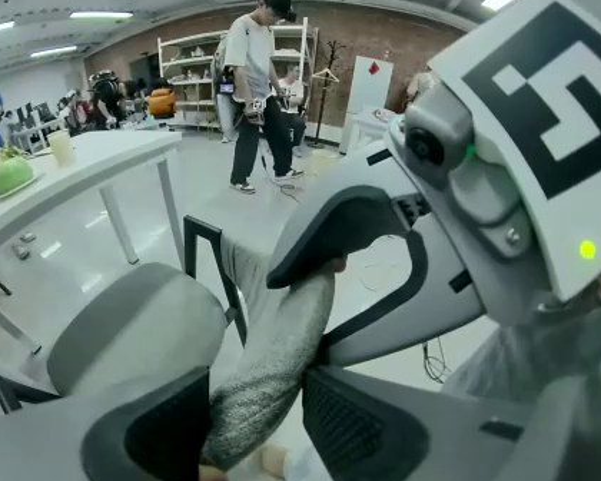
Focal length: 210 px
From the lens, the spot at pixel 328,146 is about 3.60 meters away.
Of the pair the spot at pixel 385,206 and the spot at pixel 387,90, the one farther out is the spot at pixel 387,90.
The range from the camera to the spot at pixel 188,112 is 3.73 meters.
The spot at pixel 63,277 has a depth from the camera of 0.83 meters.
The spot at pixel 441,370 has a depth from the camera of 0.91 meters.
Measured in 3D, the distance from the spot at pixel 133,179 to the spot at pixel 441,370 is 3.09 meters.
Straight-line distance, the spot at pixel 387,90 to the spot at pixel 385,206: 3.63 meters.
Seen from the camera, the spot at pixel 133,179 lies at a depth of 1.95 meters.
